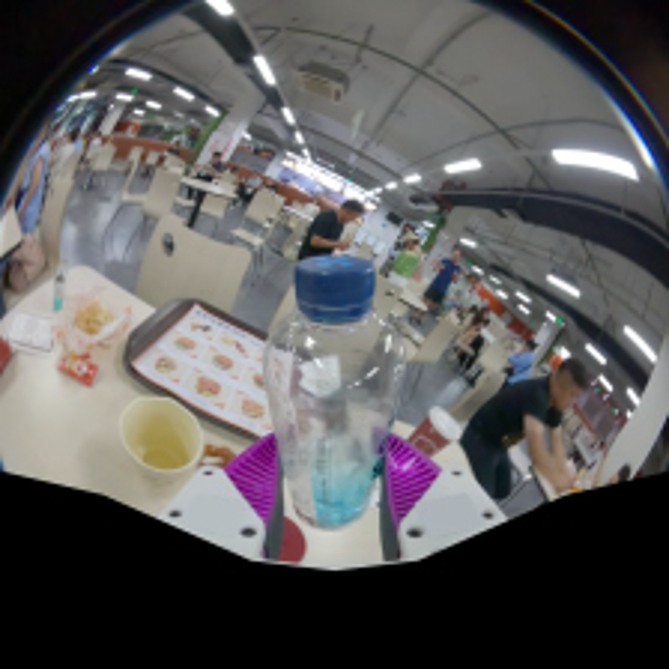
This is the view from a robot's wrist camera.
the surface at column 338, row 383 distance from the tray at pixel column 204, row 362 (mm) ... 413
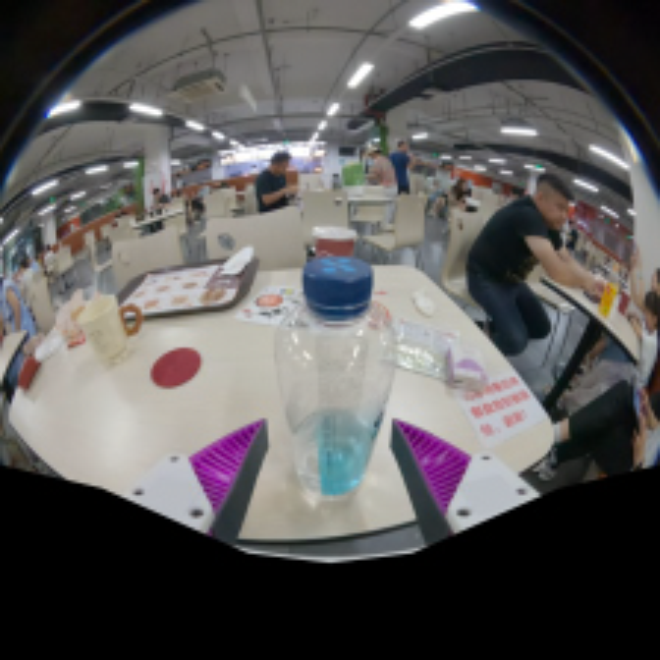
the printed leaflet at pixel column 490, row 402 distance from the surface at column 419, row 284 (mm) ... 357
